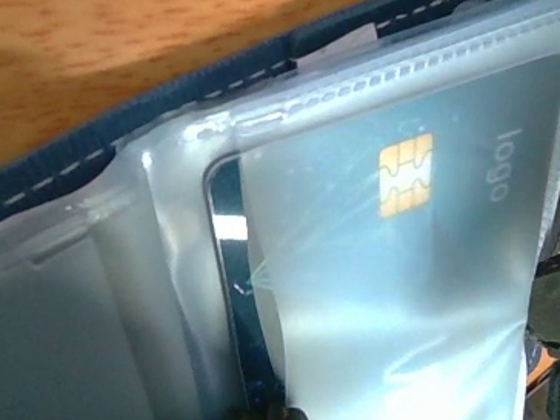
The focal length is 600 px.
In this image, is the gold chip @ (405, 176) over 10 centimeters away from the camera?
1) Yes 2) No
2)

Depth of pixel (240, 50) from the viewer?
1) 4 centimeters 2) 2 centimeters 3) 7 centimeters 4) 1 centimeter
3)

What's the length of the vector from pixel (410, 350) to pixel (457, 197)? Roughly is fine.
3 centimeters

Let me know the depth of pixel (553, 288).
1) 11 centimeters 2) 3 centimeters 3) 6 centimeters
1)

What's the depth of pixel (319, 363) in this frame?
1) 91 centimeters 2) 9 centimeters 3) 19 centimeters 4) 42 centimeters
2)

